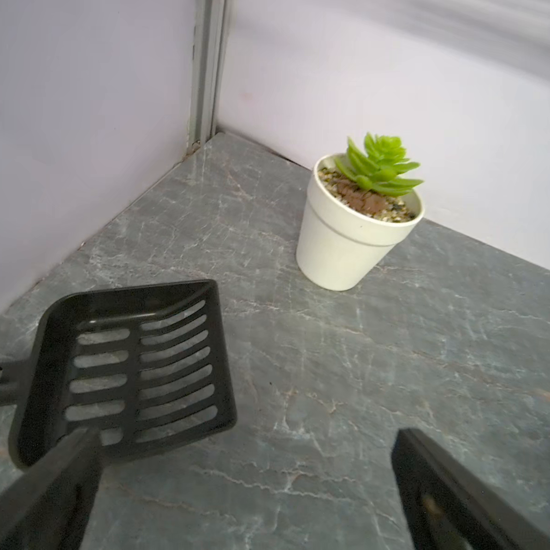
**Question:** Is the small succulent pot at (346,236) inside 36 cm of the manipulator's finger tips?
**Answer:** Yes

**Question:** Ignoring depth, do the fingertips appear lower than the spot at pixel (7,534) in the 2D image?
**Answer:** No

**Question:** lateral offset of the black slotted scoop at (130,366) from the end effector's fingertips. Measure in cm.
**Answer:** left by 7.4

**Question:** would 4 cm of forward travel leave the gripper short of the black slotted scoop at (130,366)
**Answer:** Yes

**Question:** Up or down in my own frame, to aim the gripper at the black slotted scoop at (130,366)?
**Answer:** down

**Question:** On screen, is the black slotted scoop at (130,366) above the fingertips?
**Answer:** Yes

